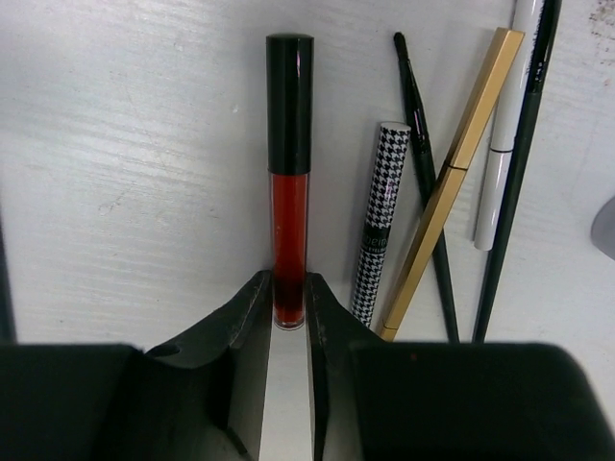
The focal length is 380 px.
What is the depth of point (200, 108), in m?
0.114
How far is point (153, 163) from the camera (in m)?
0.121
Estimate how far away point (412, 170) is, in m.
0.131
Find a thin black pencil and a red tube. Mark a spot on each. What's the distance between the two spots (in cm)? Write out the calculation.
Thin black pencil: pixel (413, 105), depth: about 11.6 cm
Red tube: pixel (289, 189), depth: about 11.7 cm
Offset across the image: about 4.7 cm
Depth offset = 11.7 - 11.6 = 0.1 cm
Total distance = sqrt(offset across the image^2 + depth offset^2) = sqrt(4.7^2 + 0.1^2) = 4.7 cm
